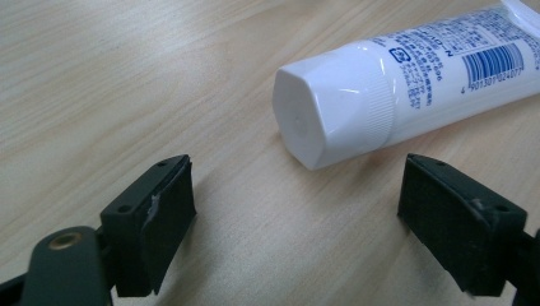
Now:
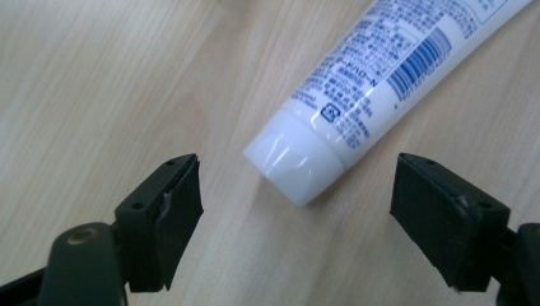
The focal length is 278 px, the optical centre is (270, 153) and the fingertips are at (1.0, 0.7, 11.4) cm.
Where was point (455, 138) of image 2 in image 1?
[502, 174]
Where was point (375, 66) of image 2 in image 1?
[452, 42]
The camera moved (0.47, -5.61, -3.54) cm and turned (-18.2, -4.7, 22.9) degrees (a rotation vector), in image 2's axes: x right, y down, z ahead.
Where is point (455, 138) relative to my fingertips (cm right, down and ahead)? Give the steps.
Same point in image 1: (502, 174)
Lens distortion: small
With the camera's turn undone = (502, 174) rotated by (18.2, 4.7, -22.9) degrees = (535, -30)
Shift in y = -30 − 138 = -168 px
Pixels from centre = -30 − 153 = -183 px
Depth = (focal length × move down − pixels from centre × move ahead) ÷ shift = (278 × (-5.61) − (-183) × (-3.54)) ÷ (-168) = (-1559.58 − 647.82) ÷ (-168) = -2207.4 ÷ (-168) = 13.1 cm
Right of the camera = (x − centre x) × depth ÷ focal length = (455 − 270) × 13.1 ÷ 278 = 8.7 cm
Down from the camera = (y − centre y) × depth ÷ focal length = (138 − 153) × 13.1 ÷ 278 = -0.7 cm
Offset = (right, down, depth) − fingertips = (8.7, -0.7, 13.1) − (1.0, 0.7, 11.4) = (7.7, -1.4, 1.7) cm
Between the fingers? no
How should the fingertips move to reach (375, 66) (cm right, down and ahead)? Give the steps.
Same point in image 1: (452, 42)
Lens distortion: small
With the camera's turn undone = (452, 42) rotated by (18.2, 4.7, -22.9) degrees = (443, -189)
Shift in y = -189 − 66 = -255 px
Pixels from centre = -189 − 153 = -342 px
Depth = (focal length × move down − pixels from centre × move ahead) ÷ shift = (278 × (-5.61) − (-342) × (-3.54)) ÷ (-255) = (-1559.58 − 1210.68) ÷ (-255) = -2770.26 ÷ (-255) = 10.9 cm
Right of the camera = (x − centre x) × depth ÷ focal length = (375 − 270) × 10.9 ÷ 278 = 4.1 cm
Down from the camera = (y − centre y) × depth ÷ focal length = (66 − 153) × 10.9 ÷ 278 = -3.4 cm
Offset = (right, down, depth) − fingertips = (4.1, -3.4, 10.9) − (1.0, 0.7, 11.4) = (3.1, -4.1, -0.5) cm
Between the fingers? no
